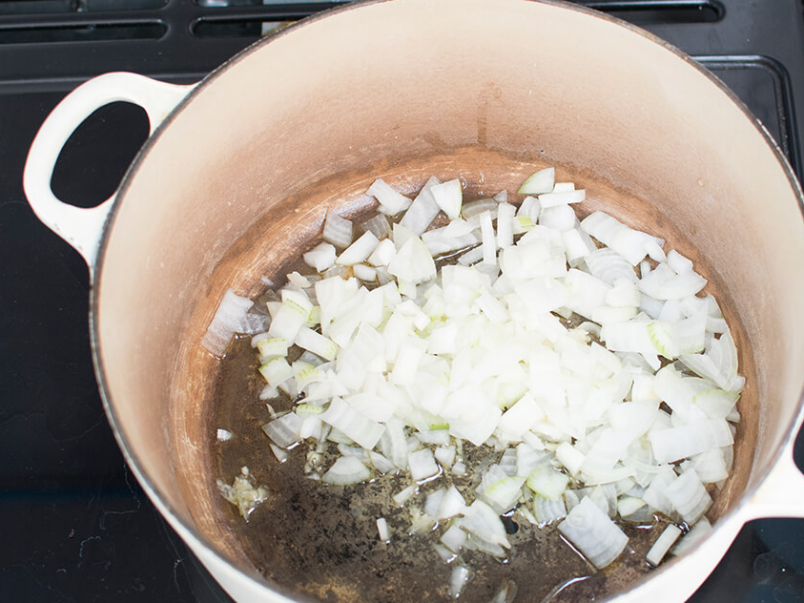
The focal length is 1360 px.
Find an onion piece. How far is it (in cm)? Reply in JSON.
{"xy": [593, 533], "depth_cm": 47.7}
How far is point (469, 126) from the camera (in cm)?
54.4
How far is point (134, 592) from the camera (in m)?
0.464
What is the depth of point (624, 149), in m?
0.525
